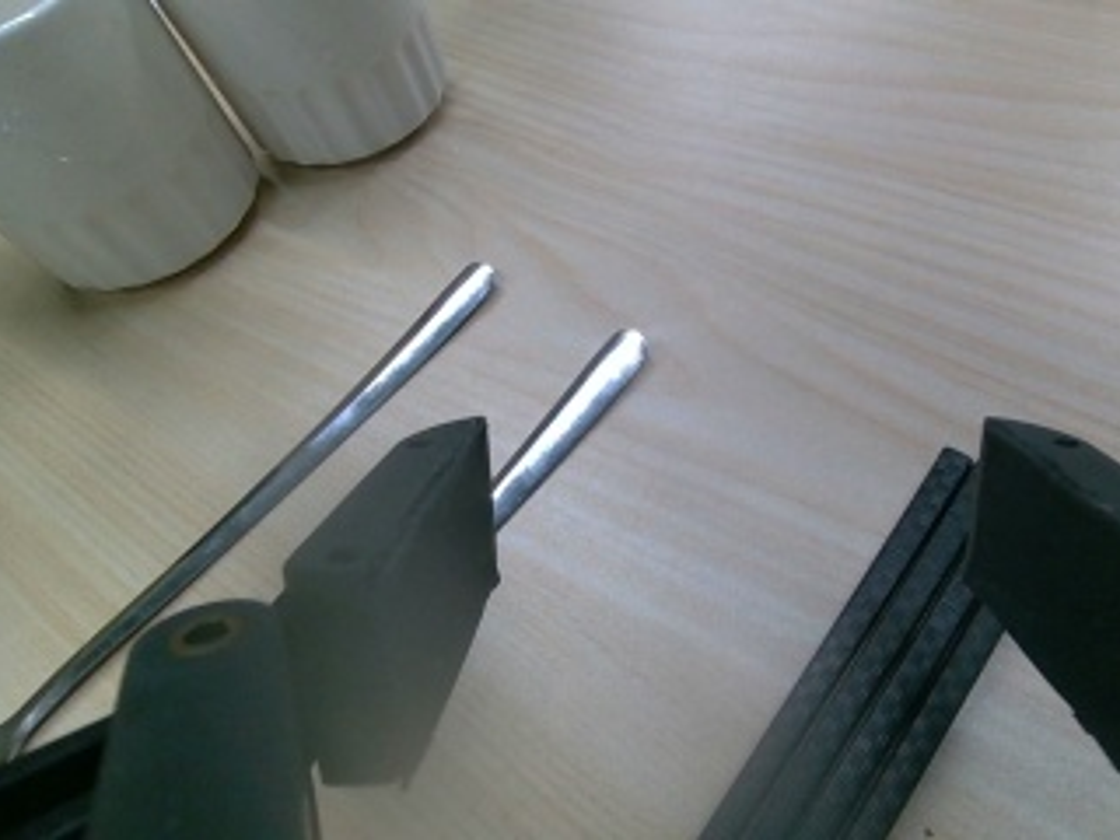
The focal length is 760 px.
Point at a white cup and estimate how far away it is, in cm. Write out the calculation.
Pixel: (327, 64)
Edges: (218, 82), (442, 82)
Span in the image = 442 - 218 = 224 px
Real span ≈ 5.8 cm
Distance = focal length × real span / span in the image = 760 × 5.8 / 224 = 19.7 cm
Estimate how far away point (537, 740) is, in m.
0.13
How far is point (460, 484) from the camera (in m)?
0.09
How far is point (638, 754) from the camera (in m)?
0.13
